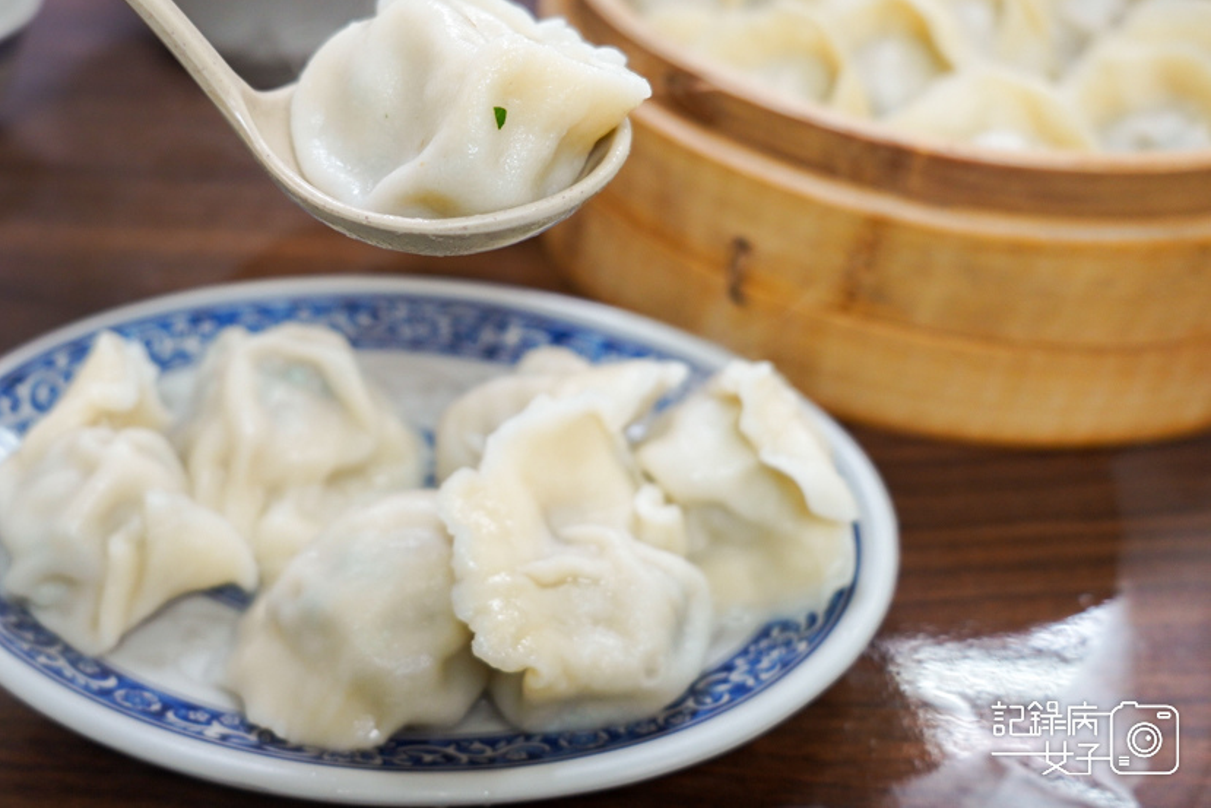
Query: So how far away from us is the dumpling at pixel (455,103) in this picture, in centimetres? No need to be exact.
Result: About 29 cm from the camera.
